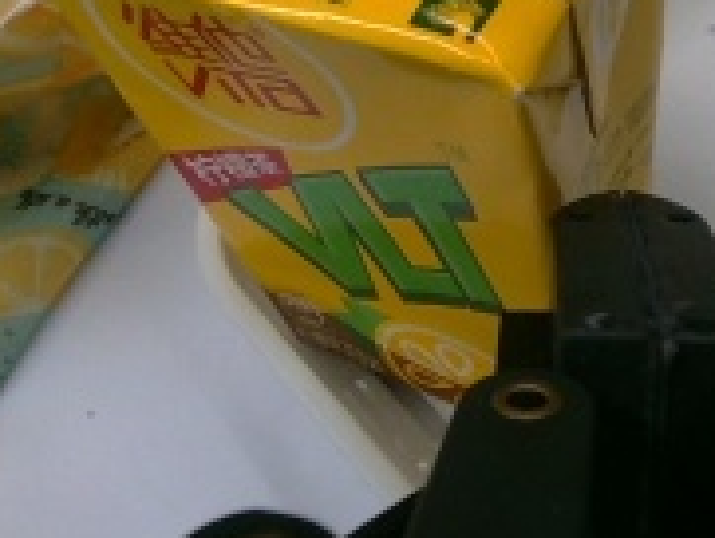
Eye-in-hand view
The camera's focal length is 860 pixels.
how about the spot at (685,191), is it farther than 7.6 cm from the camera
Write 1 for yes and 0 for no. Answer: 1
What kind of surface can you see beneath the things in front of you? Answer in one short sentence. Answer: The things are on a plain white surface.
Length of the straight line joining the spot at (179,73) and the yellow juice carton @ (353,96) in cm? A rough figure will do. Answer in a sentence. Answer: I'd say 2 cm.
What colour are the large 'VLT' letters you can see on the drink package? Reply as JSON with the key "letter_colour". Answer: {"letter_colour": "green"}
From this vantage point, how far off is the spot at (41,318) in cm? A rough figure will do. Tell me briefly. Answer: 21 cm.
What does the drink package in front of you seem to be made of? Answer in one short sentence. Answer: It seems to be made of coated cardboard.
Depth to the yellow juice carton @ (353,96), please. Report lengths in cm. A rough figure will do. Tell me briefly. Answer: About 9 cm from the camera.
